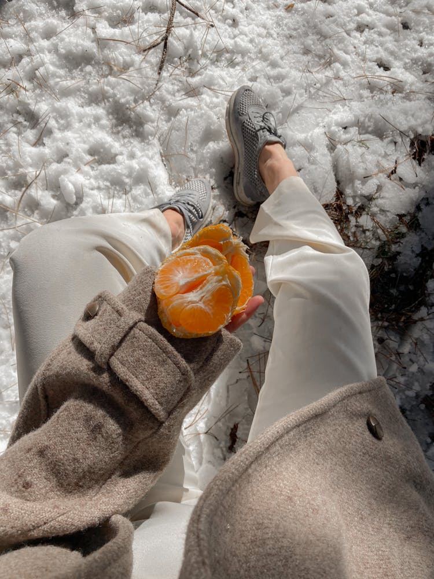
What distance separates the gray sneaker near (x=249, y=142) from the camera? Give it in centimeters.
105.7 centimeters

